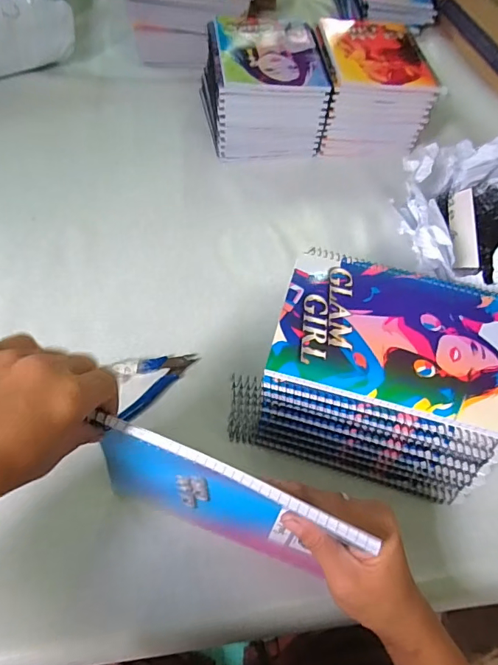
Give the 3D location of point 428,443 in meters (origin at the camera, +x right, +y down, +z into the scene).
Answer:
(0.146, 0.090, 0.365)

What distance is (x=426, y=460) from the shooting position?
0.379 metres

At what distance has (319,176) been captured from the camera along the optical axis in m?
0.699

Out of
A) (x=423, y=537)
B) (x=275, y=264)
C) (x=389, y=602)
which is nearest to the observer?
(x=389, y=602)

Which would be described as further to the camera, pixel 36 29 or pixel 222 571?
pixel 36 29

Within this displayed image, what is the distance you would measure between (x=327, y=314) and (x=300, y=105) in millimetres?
380

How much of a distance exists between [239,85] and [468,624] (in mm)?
1060

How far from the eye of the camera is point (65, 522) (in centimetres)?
38.3

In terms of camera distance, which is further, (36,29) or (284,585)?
(36,29)

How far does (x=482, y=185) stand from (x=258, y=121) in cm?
32.8

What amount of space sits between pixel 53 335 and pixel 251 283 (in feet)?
0.768

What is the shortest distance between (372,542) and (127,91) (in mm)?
782

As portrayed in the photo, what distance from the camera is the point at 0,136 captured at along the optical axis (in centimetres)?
68.5

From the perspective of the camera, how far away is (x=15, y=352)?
0.248m

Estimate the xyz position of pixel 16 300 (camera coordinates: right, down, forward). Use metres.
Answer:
(-0.266, -0.037, 0.511)

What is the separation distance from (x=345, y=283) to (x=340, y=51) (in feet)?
1.491

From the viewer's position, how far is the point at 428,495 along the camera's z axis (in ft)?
1.340

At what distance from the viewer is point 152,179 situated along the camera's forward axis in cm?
64.9

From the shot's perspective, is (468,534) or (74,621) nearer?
(74,621)

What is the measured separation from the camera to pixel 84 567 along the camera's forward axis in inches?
14.42

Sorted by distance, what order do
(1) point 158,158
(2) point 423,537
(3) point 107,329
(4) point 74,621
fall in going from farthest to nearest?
(1) point 158,158 > (3) point 107,329 > (2) point 423,537 > (4) point 74,621

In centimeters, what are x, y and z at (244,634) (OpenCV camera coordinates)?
(-0.4, 23.9, 35.4)

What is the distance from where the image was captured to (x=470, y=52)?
3.016ft
